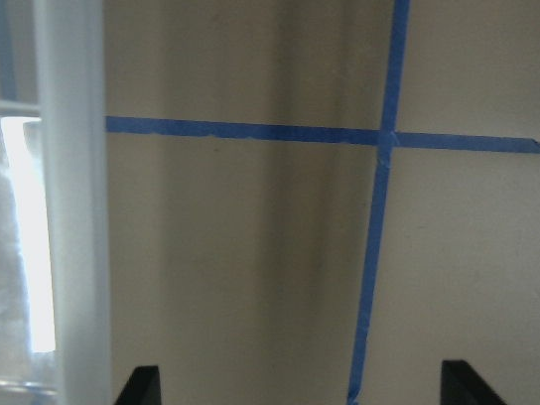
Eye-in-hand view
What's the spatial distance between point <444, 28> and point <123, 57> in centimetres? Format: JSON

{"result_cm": 20.0}

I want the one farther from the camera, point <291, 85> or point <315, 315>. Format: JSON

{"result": "point <315, 315>"}

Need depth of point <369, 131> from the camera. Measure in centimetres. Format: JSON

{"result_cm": 30.6}

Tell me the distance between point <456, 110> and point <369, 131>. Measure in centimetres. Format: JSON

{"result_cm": 5.9}

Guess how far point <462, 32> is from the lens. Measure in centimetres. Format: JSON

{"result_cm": 29.4}

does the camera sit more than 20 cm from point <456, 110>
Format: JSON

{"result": true}

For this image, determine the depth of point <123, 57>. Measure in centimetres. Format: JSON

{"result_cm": 28.0}

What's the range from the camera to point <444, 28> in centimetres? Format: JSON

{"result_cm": 29.2}

